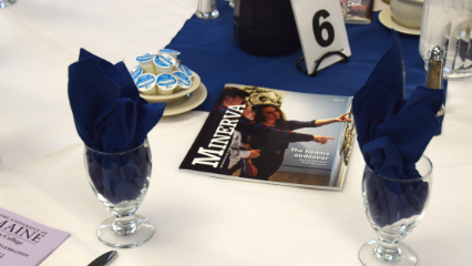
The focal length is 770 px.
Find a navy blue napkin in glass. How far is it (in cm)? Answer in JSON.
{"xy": [393, 137], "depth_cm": 86.1}
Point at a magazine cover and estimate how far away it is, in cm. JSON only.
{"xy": [275, 137], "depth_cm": 117.4}
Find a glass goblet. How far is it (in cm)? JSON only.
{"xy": [393, 217], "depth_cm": 89.9}
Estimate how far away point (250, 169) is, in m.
1.11
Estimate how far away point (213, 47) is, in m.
1.48
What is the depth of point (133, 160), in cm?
91.3
